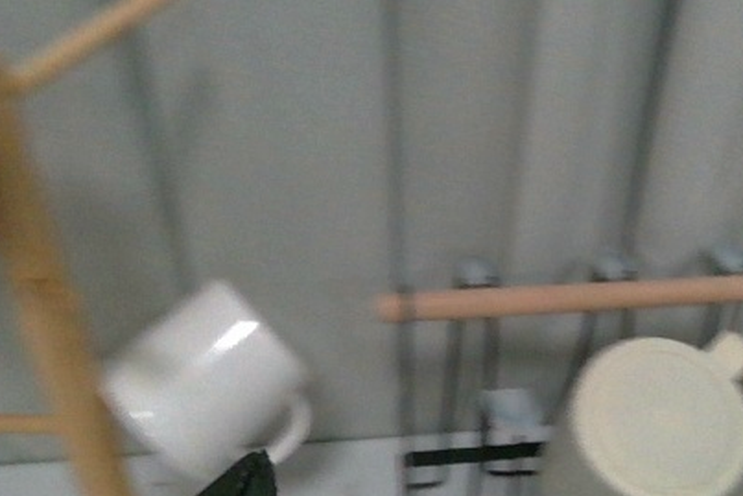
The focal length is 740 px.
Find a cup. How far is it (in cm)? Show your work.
Location: (207, 380)
Edges: (155, 451), (275, 337)
Span in the image = sqrt((275 - 155)^2 + (451 - 337)^2) = 166 px
Real span: about 6.7 cm
Distance from the camera = focal length * real span / span in the image = 740 * 6.7 / 166 = 29.9 cm
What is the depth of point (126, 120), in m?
0.315
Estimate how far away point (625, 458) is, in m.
0.288
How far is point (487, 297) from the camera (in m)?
0.334
